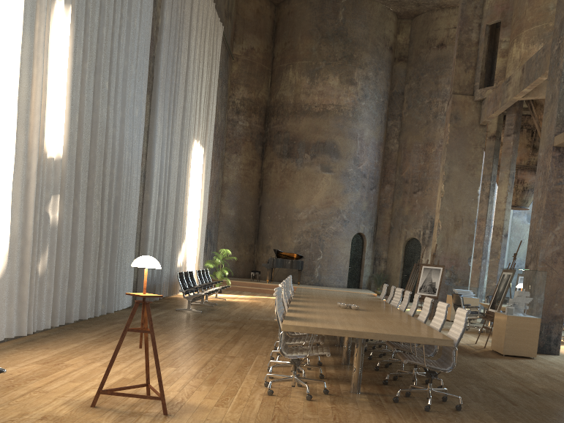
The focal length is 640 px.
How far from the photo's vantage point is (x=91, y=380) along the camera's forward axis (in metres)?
6.18

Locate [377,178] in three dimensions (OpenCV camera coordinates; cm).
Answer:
(392, -131, 2686)

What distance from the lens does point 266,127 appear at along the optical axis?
1091 inches

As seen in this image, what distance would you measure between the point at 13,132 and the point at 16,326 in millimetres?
2354

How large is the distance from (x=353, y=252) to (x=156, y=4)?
1424 centimetres

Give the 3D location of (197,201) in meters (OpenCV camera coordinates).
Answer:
(-2.55, -0.27, 19.69)

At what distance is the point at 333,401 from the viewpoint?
6.16 metres

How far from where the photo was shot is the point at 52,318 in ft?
29.8

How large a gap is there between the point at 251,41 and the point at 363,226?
8535mm

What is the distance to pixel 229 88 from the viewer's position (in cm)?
2611

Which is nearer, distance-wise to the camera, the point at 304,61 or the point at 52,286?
the point at 52,286

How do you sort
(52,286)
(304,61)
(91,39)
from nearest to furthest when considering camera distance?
(52,286), (91,39), (304,61)

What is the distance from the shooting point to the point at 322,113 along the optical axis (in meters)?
25.8

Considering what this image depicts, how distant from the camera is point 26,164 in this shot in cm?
819

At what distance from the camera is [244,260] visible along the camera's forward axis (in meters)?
26.7

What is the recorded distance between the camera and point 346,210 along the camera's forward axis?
1014 inches

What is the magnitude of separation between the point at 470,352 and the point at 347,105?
16.2 meters

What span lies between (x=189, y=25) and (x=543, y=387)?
12686 millimetres

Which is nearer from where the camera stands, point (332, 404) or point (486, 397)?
point (332, 404)

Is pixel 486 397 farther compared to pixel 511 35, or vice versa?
pixel 511 35

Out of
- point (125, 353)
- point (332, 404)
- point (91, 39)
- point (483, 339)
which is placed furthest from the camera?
point (483, 339)

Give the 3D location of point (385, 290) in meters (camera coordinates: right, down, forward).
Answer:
(2.03, 1.54, 12.52)

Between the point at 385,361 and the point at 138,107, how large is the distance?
739 centimetres
